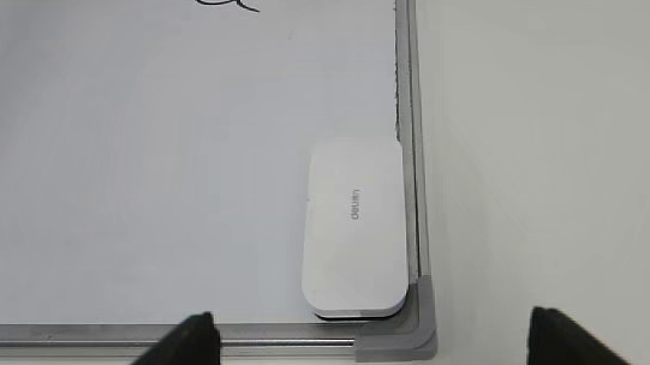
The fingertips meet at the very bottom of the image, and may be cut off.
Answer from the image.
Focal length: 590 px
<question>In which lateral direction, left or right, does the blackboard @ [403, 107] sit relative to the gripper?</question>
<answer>right</answer>
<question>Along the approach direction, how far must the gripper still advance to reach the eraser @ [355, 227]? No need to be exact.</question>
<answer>9 inches</answer>
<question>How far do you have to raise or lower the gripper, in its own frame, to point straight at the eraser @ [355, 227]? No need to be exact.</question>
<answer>3 inches down</answer>
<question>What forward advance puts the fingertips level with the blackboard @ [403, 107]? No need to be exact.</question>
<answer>14 inches</answer>
